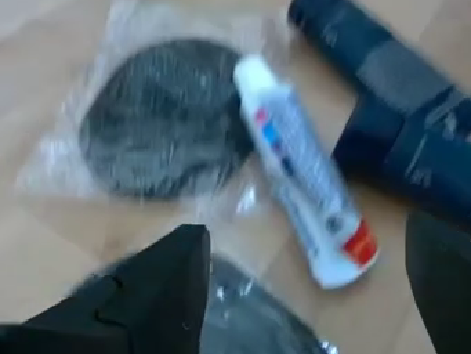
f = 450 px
Query: Counting items across the picture from one side, which side, left or right, should you count from for the small white tube at pixel (300, 170) to be counted before the grey round packet at pixel (160, 116)?
Result: right
Query: With the origin at the small white tube at pixel (300, 170) and x increasing to the left in the image, is the grey round packet at pixel (160, 116)'s x coordinate positive or negative?
Result: positive
